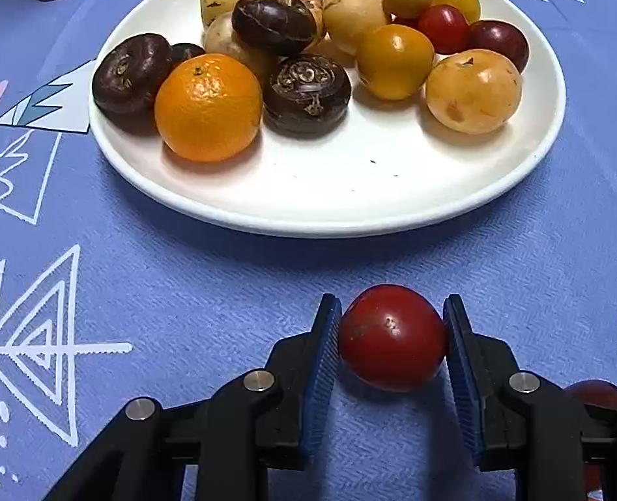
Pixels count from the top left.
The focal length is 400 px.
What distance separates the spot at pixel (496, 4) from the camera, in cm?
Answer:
roughly 20.5 cm
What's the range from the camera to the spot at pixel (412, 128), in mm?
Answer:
roughly 182 mm
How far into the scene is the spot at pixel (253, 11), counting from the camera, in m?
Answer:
roughly 0.154 m
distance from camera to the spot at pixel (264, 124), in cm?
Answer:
roughly 18.6 cm
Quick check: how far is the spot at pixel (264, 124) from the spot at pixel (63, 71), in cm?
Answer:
roughly 18.7 cm
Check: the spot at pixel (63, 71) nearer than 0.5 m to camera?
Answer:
yes
